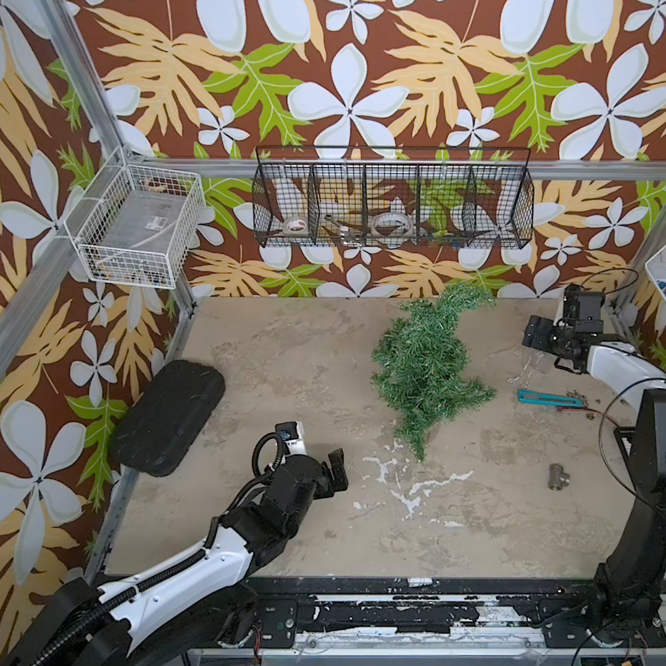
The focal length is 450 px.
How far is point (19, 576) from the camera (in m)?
0.675
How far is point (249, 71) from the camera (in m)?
0.819
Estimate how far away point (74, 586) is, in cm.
45.1
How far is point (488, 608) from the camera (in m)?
0.777
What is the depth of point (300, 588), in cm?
81.0
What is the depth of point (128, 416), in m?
0.941
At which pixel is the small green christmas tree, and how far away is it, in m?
(422, 358), 0.701 m
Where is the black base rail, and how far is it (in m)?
(571, 612), 0.765 m
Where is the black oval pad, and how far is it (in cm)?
(153, 435), 90.9 cm
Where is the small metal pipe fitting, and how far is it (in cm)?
(558, 478), 90.1 cm
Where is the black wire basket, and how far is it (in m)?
(315, 197), 0.984 m
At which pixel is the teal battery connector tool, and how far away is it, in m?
(536, 398), 1.032 m
